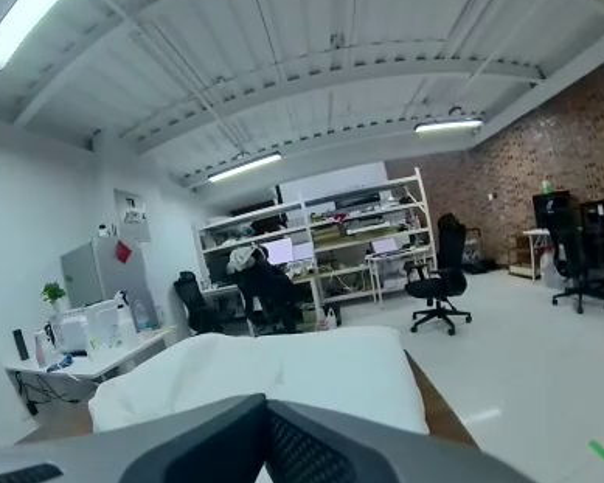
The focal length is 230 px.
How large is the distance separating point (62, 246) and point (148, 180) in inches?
55.76

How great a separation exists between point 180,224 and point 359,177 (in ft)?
12.480

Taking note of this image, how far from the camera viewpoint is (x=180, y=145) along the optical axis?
9.628ft

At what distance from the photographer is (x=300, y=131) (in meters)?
3.553

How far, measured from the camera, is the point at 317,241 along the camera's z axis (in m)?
3.716

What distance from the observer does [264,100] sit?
236.9 centimetres

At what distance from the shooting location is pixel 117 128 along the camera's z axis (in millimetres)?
2053

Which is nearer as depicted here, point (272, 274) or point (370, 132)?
point (272, 274)

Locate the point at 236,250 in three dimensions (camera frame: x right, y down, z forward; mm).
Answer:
(-644, 83, 2251)

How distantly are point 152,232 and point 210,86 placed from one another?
5.721 feet

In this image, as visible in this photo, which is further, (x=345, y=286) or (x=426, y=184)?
(x=426, y=184)

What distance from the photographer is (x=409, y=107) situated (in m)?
3.334

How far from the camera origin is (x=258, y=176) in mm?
4287

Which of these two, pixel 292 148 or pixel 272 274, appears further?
pixel 292 148

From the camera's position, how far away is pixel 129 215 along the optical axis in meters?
2.131

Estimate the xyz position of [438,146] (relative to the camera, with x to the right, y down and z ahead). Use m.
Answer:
(2.563, -1.821, 4.128)

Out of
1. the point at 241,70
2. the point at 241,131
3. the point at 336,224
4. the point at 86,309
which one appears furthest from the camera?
the point at 336,224

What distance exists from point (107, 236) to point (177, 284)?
128.0 centimetres

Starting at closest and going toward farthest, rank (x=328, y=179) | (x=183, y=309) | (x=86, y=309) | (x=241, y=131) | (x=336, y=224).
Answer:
(x=86, y=309)
(x=183, y=309)
(x=241, y=131)
(x=336, y=224)
(x=328, y=179)

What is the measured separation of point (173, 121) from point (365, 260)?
3.248m

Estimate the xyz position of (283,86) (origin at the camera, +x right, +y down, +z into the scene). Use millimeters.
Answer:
(-154, -1681, 2355)

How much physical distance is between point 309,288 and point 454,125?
327.6cm

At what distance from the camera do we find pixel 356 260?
3.985 m
